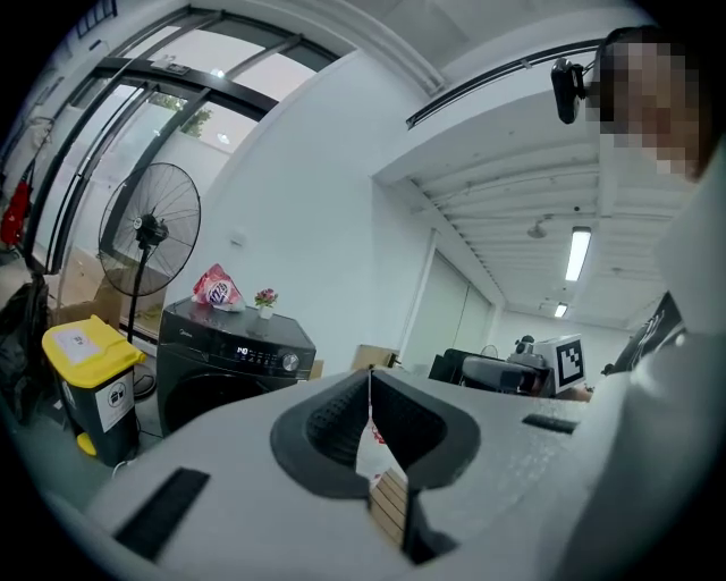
Which one is less deep in the scene, pixel (x=487, y=276) or the machine at (x=221, y=363)?
machine at (x=221, y=363)
depth from camera for pixel (x=343, y=257)
(in meters)
1.55
Pixel (x=377, y=285) is how far from the camera (meters)?
1.81
What depth would a depth sensor at the camera report for pixel (x=491, y=153) (meters)?
1.10
What's the depth of pixel (x=370, y=260) in this frame (meters)?
1.73
What distance is there between the machine at (x=221, y=363) and pixel (x=301, y=148) (meters)?
1.65
Need depth of pixel (x=390, y=445) from the camera. (in meters)
0.08
What's the camera's distance to pixel (x=301, y=148) (meters)?
1.19
